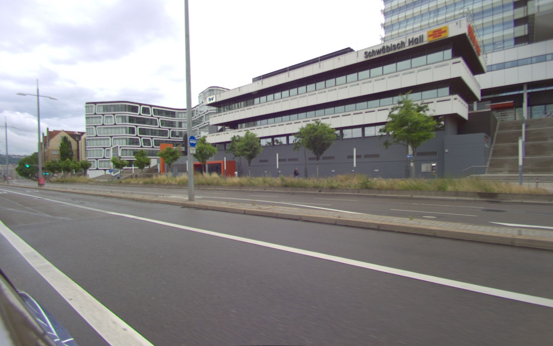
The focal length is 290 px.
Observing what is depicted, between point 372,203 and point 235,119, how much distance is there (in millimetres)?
45359

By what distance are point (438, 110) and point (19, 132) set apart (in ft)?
270

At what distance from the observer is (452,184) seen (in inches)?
722

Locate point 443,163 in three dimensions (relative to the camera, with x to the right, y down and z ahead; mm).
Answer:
(21233, -1063, 35515)

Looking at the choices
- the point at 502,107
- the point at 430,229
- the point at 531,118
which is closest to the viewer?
the point at 430,229

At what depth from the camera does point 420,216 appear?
34.7 feet

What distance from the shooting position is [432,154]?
3630 cm

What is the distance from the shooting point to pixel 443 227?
7351 millimetres

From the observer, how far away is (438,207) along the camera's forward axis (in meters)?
13.4

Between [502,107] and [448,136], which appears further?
[502,107]

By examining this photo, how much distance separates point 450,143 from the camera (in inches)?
1329

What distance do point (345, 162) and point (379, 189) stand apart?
25.2 metres

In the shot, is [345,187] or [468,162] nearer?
[345,187]

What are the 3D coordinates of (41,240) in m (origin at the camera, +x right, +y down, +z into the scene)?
(-6.27, 1.81, 7.81)

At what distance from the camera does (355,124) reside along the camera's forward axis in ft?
136

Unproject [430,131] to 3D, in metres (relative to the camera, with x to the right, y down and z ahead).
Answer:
(11.22, -2.78, 20.43)

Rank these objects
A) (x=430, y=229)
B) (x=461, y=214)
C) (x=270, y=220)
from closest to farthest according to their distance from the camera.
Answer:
(x=430, y=229) → (x=270, y=220) → (x=461, y=214)

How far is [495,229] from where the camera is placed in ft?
22.8

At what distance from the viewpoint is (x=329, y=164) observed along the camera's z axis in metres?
46.2

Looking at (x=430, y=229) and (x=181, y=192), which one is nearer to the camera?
(x=430, y=229)

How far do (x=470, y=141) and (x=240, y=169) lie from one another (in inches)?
1405

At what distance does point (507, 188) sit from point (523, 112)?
152ft

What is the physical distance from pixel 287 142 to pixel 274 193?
27.7 meters
